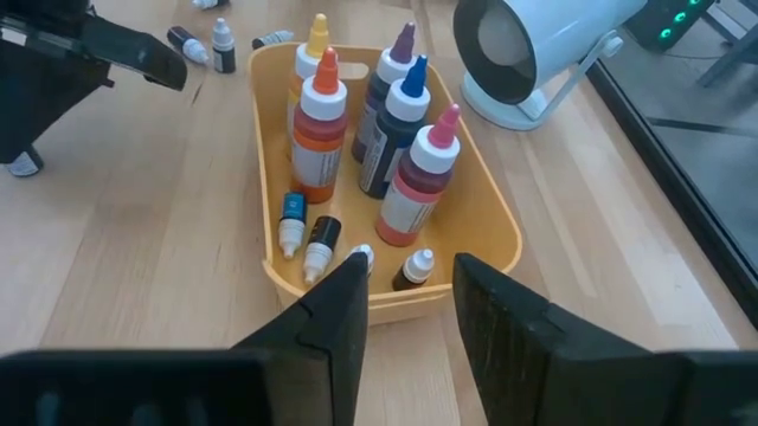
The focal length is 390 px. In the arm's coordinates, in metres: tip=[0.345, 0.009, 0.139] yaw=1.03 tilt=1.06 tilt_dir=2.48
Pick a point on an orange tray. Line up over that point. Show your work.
Orange tray: at (469, 226)
Where the gripper would land: (341, 408)
Error right in the image ≈ 0.075 m
Error up in the image ≈ 0.108 m
Image right, in the arm's axes = (cos(yaw), sin(yaw)) = (cos(1.03), sin(1.03)) = (0.515, 0.857)
Image up, in the arm's axes = (-sin(yaw), cos(yaw)) = (-0.857, 0.515)
Move = error right * image right + error up * image up = 0.075 * (0.515, 0.857) + 0.108 * (-0.857, 0.515) = (-0.054, 0.120) m
Goal = tip + move = (0.345, 0.009) + (-0.054, 0.120) = (0.291, 0.129) m
Distance to move = sqrt((-0.054)^2 + 0.120^2) = 0.132 m
Lined up to begin with (within 0.02 m)? 0.132 >= 0.02, so no
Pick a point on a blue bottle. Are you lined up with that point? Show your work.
Blue bottle: at (400, 114)
Where the gripper would land: (341, 408)
Error right in the image ≈ 0.015 m
Error up in the image ≈ 0.157 m
Image right, in the arm's axes = (cos(yaw), sin(yaw)) = (cos(1.03), sin(1.03)) = (0.515, 0.857)
Image up, in the arm's axes = (-sin(yaw), cos(yaw)) = (-0.857, 0.515)
Move = error right * image right + error up * image up = 0.015 * (0.515, 0.857) + 0.157 * (-0.857, 0.515) = (-0.127, 0.094) m
Goal = tip + move = (0.345, 0.009) + (-0.127, 0.094) = (0.218, 0.103) m
Distance to move = sqrt((-0.127)^2 + 0.094^2) = 0.158 m
Lined up (within 0.02 m)? 0.158 >= 0.02, so no
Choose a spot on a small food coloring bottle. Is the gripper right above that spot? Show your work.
Small food coloring bottle: at (428, 161)
Where the gripper would land: (341, 408)
Error right in the image ≈ 0.031 m
Error up in the image ≈ 0.114 m
Image right, in the arm's axes = (cos(yaw), sin(yaw)) = (cos(1.03), sin(1.03)) = (0.515, 0.857)
Image up, in the arm's axes = (-sin(yaw), cos(yaw)) = (-0.857, 0.515)
Move = error right * image right + error up * image up = 0.031 * (0.515, 0.857) + 0.114 * (-0.857, 0.515) = (-0.082, 0.085) m
Goal = tip + move = (0.345, 0.009) + (-0.082, 0.085) = (0.263, 0.094) m
Distance to move = sqrt((-0.082)^2 + 0.085^2) = 0.118 m
Lined up (within 0.02 m)? 0.118 >= 0.02, so no
